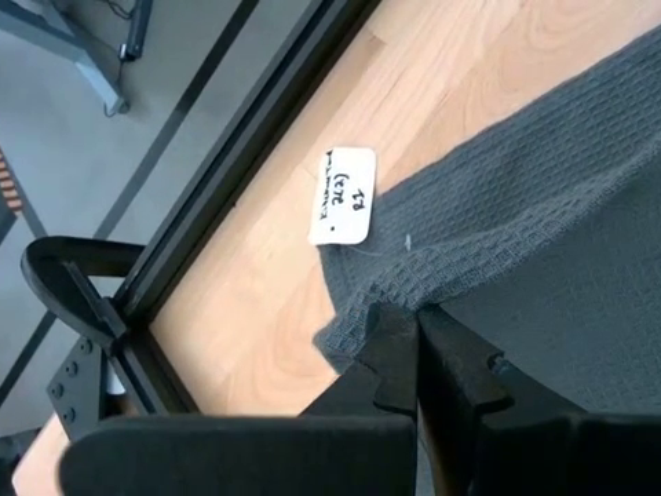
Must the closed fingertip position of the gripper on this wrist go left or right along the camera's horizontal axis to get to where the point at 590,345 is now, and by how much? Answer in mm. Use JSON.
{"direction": "right", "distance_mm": 79}

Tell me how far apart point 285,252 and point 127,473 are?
209mm

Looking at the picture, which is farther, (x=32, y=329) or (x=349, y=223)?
(x=32, y=329)

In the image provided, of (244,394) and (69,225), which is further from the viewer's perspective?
(69,225)

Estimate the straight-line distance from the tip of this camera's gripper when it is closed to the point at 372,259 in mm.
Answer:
107

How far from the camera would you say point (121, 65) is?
1869 mm

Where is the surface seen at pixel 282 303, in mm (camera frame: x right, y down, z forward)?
(-25, 30, 243)

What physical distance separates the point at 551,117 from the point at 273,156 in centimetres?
14.6

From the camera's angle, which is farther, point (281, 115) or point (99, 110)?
point (99, 110)

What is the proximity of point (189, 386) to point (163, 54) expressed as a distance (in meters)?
1.77

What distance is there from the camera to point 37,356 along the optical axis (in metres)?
2.00

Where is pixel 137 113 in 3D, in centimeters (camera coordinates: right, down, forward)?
(-74.1, -51.8, 179.1)

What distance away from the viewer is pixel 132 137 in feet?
5.88

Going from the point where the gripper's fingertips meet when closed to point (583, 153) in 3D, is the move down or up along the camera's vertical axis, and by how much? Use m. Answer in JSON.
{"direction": "up", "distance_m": 0.057}

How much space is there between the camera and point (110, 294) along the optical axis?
332mm

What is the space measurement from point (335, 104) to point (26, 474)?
35.6 centimetres

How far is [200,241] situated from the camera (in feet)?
0.89

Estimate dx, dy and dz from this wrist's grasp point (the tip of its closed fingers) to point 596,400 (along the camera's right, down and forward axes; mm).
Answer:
(81, 38, 51)

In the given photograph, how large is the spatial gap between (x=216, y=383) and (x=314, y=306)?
8.0 centimetres

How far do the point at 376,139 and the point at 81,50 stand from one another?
2042mm

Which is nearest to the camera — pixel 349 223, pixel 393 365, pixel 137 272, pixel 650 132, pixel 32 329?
pixel 393 365

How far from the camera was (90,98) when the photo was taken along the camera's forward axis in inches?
77.20

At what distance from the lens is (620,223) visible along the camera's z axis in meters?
0.16

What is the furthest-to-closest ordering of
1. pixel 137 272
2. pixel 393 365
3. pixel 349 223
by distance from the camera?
pixel 137 272 > pixel 349 223 > pixel 393 365

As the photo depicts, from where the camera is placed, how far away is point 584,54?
174mm

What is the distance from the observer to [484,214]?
0.19 meters

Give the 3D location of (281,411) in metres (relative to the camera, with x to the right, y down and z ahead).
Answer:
(-0.025, 0.086, 0.237)
